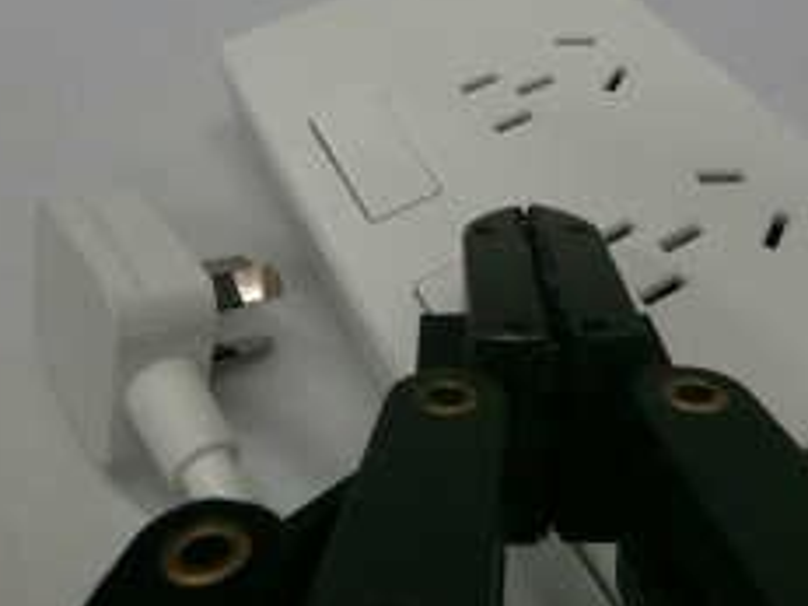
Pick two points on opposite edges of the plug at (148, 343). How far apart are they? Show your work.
Real size ≈ 3.5 cm
Opposite edges: (36, 328), (244, 356)
Apparent size = √((244 - 36)² + (356 - 328)²) = 210 px
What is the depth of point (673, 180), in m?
0.131
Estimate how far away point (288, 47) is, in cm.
16.0
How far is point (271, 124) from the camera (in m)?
0.146
